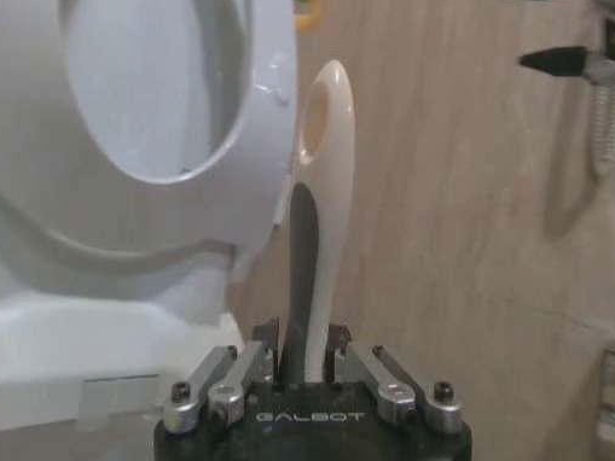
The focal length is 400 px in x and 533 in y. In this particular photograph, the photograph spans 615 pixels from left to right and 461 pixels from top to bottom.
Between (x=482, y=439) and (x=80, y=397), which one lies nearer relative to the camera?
(x=80, y=397)

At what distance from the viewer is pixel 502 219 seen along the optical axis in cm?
63.7

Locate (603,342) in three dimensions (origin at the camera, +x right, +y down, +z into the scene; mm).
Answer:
(393, 111, 548)

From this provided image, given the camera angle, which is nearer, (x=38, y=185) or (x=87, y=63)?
(x=38, y=185)

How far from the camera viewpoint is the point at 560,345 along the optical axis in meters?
0.57

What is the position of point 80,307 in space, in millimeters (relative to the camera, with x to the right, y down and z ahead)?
(-225, 57, 375)

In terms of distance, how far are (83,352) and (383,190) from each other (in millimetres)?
551

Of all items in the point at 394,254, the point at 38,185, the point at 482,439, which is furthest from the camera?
the point at 394,254

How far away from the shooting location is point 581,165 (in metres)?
0.59

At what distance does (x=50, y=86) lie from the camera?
283 mm

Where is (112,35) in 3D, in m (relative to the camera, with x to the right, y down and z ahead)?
(-0.213, -0.160, 0.410)

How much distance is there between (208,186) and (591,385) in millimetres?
538

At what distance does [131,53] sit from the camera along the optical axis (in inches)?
16.85

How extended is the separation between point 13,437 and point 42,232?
0.13 m

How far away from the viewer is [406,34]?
77.6cm

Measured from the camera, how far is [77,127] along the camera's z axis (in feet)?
1.00

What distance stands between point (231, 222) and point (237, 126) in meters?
0.09

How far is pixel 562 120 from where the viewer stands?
61.1 centimetres

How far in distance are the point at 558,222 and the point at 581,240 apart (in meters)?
0.03

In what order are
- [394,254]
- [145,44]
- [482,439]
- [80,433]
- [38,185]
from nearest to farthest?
[38,185]
[80,433]
[145,44]
[482,439]
[394,254]

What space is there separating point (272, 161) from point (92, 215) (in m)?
0.21

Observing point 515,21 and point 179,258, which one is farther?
point 515,21

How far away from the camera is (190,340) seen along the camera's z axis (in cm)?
45.9
